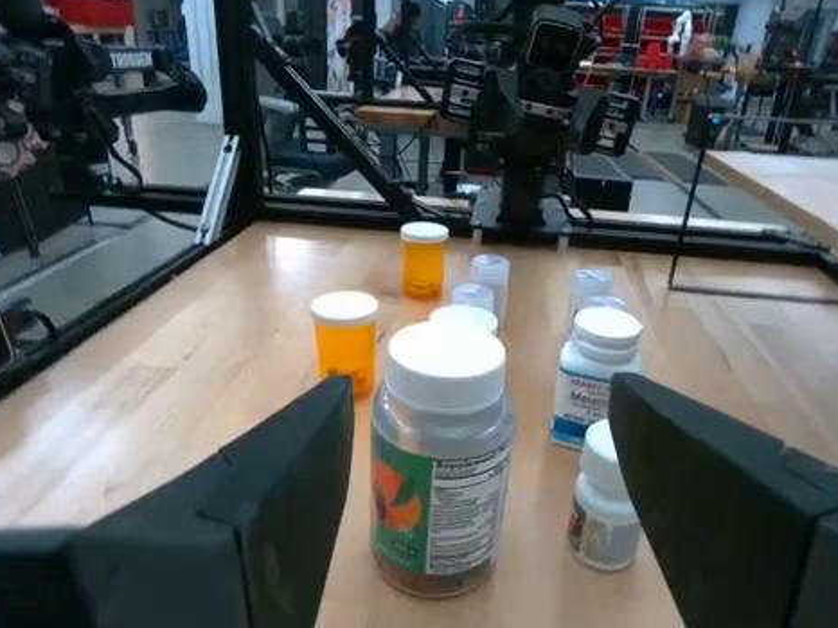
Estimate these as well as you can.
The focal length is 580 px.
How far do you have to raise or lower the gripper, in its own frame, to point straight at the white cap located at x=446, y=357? 4.9 centimetres down
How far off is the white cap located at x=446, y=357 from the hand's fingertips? 12.9 centimetres
